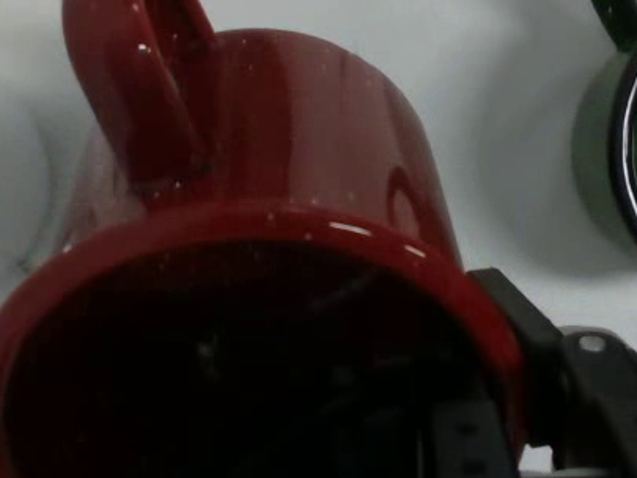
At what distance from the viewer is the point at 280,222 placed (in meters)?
0.13

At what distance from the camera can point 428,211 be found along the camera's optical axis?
156 millimetres

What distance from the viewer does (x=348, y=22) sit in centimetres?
30.6

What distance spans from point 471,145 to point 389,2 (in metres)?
0.05

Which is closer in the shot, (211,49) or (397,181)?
(397,181)

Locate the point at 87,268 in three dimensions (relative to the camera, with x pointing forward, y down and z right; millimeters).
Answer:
(134, 4, -32)

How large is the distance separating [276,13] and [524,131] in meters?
0.09

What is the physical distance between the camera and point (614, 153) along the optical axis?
0.23m

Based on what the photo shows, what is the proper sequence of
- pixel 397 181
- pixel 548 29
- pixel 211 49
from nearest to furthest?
pixel 397 181 → pixel 211 49 → pixel 548 29

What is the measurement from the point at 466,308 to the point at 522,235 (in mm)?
173

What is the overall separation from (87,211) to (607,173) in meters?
0.15

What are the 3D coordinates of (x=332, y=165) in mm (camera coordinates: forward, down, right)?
(148, -11, 2)

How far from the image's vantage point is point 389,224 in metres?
0.14

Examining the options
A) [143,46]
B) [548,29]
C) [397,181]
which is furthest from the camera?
[548,29]

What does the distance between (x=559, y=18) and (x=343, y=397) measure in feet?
0.66

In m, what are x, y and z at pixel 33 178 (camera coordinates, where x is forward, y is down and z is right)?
(0.294, -0.019, -0.088)

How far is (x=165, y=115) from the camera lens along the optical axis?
0.444 ft

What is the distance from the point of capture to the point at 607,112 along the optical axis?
0.784 ft

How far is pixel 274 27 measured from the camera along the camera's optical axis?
1.006 ft

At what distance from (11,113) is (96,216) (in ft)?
0.55

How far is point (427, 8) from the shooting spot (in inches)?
12.00

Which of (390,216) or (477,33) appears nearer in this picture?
(390,216)
